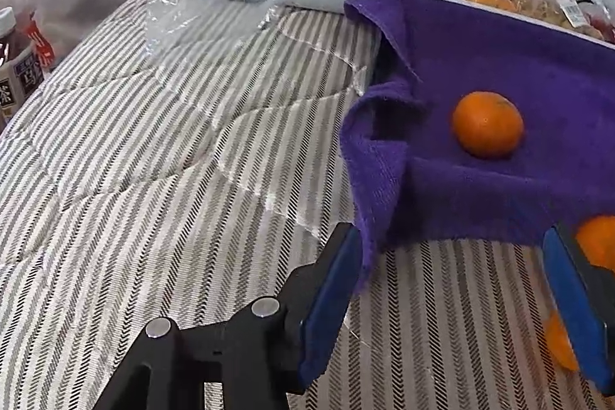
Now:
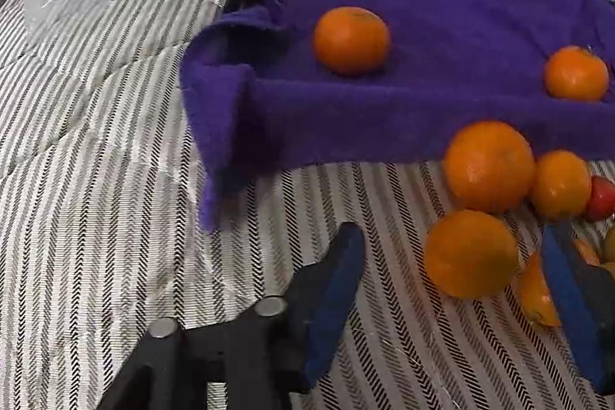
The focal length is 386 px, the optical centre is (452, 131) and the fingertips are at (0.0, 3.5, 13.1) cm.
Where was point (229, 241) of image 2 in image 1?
[368, 301]
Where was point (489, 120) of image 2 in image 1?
[608, 214]
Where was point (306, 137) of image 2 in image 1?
[445, 213]
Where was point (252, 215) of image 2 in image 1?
[393, 280]
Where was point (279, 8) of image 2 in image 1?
[417, 81]
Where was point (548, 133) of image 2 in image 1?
out of view
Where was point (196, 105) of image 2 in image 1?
[358, 176]
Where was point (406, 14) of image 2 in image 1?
[530, 99]
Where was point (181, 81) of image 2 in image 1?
[343, 149]
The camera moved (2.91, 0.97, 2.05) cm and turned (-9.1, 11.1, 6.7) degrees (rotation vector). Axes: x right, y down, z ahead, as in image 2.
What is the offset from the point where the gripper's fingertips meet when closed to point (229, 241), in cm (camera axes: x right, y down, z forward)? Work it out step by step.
In image 1: (368, 301)
Lens distortion: too large to triangulate
Depth ≈ 12.3 cm
Right of the camera ≈ -8.4 cm
Down from the camera ≈ 4.1 cm
From the fingertips = (right, down, depth) − fingertips = (-8.4, 4.1, 12.3) − (0.0, 3.5, 13.1) = (-8.4, 0.6, -0.8) cm
Between the fingers? no
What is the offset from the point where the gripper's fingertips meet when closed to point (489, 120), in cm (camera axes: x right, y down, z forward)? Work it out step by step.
In image 1: (608, 214)
Lens distortion: too large to triangulate
Depth ≈ 17.2 cm
Right of the camera = (x − centre x) × depth ÷ focal length = (489 − 452) × 17.2 ÷ 386 = 1.6 cm
Down from the camera = (y − centre y) × depth ÷ focal length = (120 − 131) × 17.2 ÷ 386 = -0.5 cm
From the fingertips = (right, down, depth) − fingertips = (1.6, -0.5, 17.2) − (0.0, 3.5, 13.1) = (1.6, -4.0, 4.1) cm
Between the fingers? no
